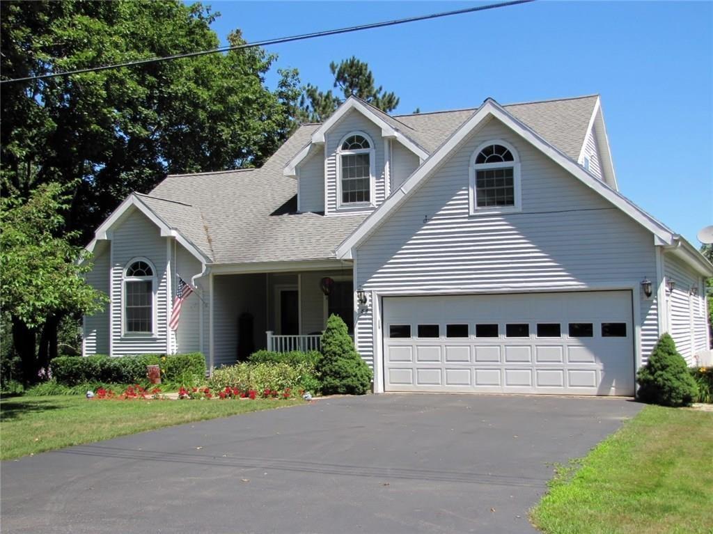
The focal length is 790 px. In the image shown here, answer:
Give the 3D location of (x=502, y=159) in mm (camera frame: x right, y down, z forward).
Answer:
(3343, -2457, 18172)

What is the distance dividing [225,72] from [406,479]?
2653 cm

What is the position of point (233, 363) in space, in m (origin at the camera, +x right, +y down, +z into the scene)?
(-3.69, 2.89, 23.83)

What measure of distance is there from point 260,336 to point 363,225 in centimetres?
724

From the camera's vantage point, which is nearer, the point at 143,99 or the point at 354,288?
the point at 354,288

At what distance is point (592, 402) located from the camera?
53.2 feet

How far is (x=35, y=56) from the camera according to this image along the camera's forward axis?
914 inches

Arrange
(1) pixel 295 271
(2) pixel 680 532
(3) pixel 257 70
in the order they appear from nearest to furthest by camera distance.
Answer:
1. (2) pixel 680 532
2. (1) pixel 295 271
3. (3) pixel 257 70

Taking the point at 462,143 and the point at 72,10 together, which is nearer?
the point at 462,143

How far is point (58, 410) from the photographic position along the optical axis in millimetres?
17016

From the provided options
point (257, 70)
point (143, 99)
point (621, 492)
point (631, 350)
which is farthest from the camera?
point (257, 70)

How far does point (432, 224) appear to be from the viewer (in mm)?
18656

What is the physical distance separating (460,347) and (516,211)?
11.2 feet

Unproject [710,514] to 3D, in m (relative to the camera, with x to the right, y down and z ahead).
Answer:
(3.37, 2.36, 7.54)

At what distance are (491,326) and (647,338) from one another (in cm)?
341

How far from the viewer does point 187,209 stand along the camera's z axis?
2442 cm

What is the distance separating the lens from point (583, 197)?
681 inches

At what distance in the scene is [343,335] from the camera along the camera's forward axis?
62.6 ft

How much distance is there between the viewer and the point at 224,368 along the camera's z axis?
65.7 ft

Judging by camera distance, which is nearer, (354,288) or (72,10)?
(354,288)

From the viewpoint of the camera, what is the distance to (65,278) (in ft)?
50.4

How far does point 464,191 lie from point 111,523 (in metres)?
12.5

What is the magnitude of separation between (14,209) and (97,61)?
9.84 meters
